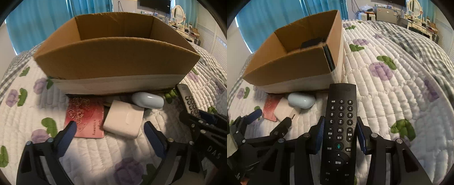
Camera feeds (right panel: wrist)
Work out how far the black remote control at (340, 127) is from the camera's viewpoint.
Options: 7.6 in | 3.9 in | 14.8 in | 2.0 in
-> 3.9 in
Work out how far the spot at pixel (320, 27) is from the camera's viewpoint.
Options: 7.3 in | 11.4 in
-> 7.3 in
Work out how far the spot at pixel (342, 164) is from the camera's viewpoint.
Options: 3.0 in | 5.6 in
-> 3.0 in
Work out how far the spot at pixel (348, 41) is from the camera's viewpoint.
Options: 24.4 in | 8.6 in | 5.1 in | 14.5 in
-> 8.6 in
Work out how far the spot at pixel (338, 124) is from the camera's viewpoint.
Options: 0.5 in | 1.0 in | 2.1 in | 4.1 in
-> 4.1 in
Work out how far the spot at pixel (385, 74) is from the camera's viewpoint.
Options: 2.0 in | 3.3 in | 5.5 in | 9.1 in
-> 5.5 in
